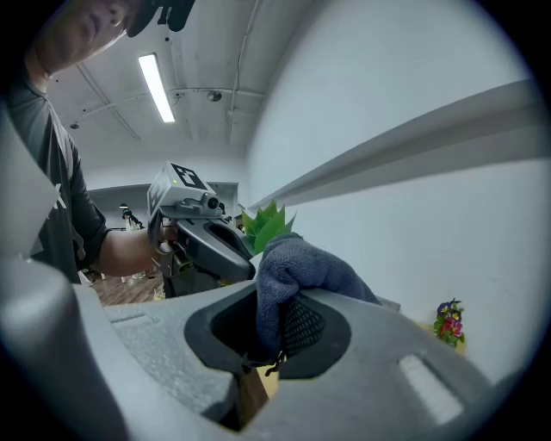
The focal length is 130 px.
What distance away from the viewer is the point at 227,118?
213.2cm

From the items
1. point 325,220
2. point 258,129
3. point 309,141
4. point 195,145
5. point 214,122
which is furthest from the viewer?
point 195,145

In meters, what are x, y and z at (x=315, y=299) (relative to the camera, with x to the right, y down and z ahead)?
(0.024, 0.047, 0.066)

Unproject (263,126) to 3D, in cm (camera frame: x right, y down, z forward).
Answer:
(-15.0, -129.7, 160.5)

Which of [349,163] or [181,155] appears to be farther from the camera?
[181,155]

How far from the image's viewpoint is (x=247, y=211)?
116.60 inches

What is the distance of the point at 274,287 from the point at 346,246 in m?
0.768

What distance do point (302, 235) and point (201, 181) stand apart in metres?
1.042

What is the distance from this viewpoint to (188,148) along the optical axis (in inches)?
97.78

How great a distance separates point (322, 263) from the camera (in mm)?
80

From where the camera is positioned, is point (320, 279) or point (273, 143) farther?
point (273, 143)

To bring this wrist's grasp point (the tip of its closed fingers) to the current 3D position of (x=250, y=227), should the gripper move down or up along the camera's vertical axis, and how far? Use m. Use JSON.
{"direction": "up", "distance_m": 0.039}

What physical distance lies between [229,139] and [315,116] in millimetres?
2624

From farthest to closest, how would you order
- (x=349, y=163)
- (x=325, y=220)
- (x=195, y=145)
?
(x=195, y=145), (x=325, y=220), (x=349, y=163)

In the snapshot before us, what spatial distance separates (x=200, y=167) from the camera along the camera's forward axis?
2.578 m

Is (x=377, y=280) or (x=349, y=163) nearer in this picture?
(x=377, y=280)

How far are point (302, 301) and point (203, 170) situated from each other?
318.5cm

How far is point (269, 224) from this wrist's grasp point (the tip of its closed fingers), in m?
0.067

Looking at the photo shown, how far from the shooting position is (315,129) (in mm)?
662

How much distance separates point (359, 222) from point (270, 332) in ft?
2.330

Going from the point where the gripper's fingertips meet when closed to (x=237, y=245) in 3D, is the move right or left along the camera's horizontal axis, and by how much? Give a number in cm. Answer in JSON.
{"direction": "left", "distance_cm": 4.1}

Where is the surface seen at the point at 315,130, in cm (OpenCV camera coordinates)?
(24.7, -51.8, 66.2)

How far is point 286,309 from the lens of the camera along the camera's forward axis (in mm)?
79

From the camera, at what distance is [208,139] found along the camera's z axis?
2640 millimetres

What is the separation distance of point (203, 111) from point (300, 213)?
2.564 metres

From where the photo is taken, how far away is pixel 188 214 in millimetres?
153

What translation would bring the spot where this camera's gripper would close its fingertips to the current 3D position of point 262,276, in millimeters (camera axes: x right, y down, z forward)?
(-1, -15, -26)
